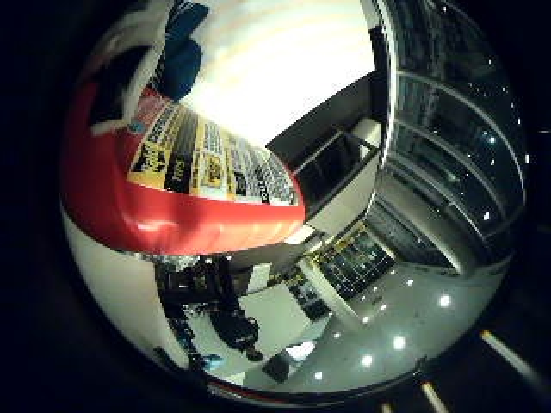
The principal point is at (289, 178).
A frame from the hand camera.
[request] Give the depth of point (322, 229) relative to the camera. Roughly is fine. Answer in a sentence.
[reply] The image puts point (322, 229) at a depth of 1.4 meters.
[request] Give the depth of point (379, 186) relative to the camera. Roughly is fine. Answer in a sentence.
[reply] The image puts point (379, 186) at a depth of 3.1 meters.
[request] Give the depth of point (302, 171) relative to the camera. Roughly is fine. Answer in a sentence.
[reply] The image puts point (302, 171) at a depth of 1.6 meters.
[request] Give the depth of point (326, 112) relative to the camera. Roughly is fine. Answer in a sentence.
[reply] The image puts point (326, 112) at a depth of 1.3 meters.
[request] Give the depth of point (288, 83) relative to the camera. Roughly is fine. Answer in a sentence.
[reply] The image puts point (288, 83) at a depth of 0.3 meters.
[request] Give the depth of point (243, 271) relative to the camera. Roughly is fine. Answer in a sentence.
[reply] The image puts point (243, 271) at a depth of 2.4 meters.
